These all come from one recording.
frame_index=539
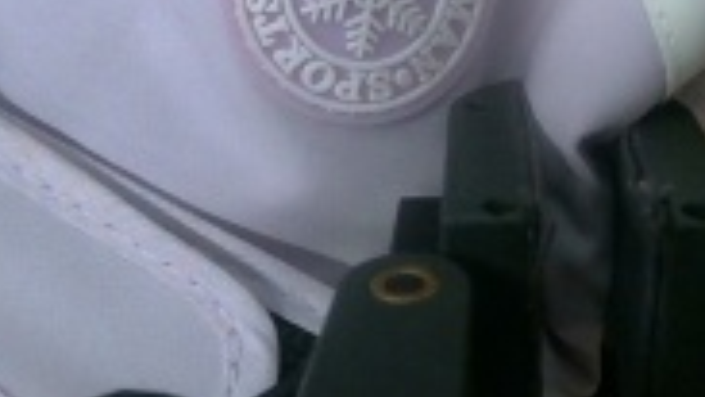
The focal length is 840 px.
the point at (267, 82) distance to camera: 94mm
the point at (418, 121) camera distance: 95mm
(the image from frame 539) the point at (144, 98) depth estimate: 99mm
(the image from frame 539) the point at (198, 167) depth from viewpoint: 99mm
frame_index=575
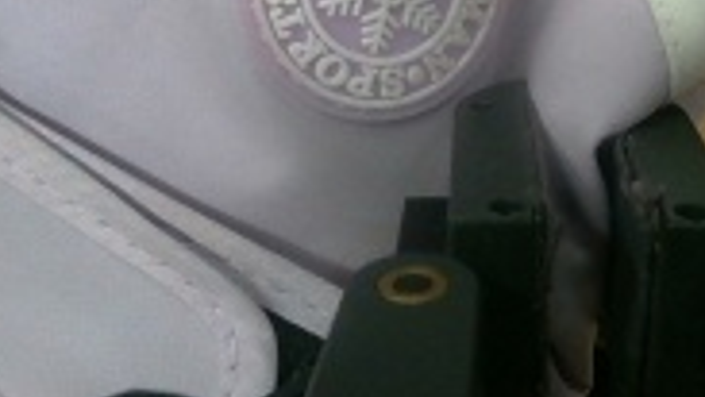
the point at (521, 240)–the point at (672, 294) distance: 15mm
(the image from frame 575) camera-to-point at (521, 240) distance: 75mm
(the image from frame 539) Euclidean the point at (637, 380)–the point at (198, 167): 53mm
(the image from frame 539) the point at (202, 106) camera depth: 97mm
